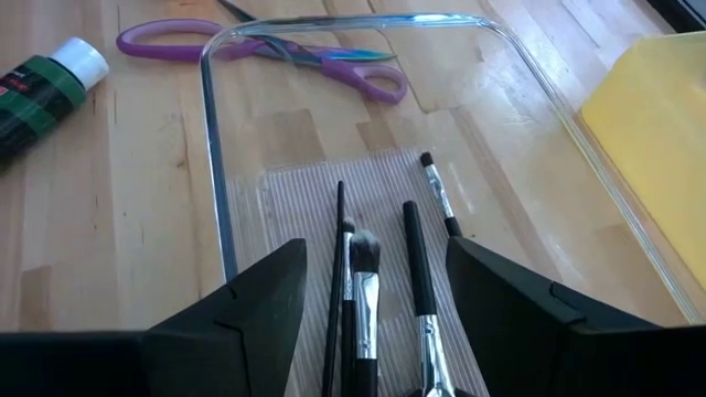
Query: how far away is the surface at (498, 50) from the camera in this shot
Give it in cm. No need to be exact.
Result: 34 cm
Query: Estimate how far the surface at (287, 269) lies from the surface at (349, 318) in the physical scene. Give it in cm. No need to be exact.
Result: 13 cm
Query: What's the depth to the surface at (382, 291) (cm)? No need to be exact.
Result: 22 cm
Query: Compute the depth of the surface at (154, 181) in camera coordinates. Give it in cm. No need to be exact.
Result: 22 cm
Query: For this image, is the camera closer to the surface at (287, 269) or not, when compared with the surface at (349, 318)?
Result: yes
